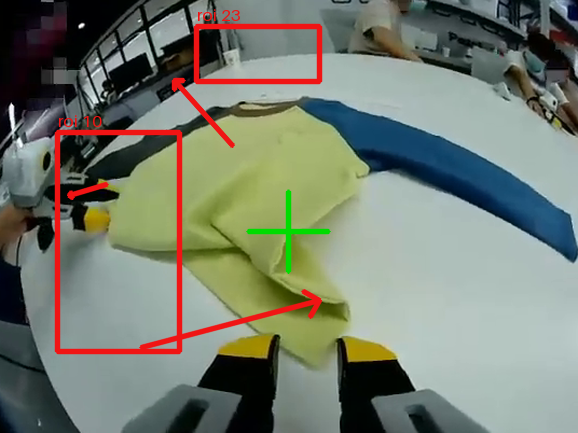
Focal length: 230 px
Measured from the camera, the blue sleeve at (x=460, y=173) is 189mm away.
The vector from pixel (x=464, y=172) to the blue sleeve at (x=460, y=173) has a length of 7mm.
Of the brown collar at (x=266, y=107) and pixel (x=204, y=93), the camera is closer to the brown collar at (x=266, y=107).
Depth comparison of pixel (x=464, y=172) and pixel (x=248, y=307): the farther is pixel (x=464, y=172).
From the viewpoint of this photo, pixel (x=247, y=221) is 189mm away.
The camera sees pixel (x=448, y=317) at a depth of 115mm.
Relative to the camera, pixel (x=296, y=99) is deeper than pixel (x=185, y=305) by 229mm.
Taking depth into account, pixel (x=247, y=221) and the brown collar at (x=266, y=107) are 259mm apart.
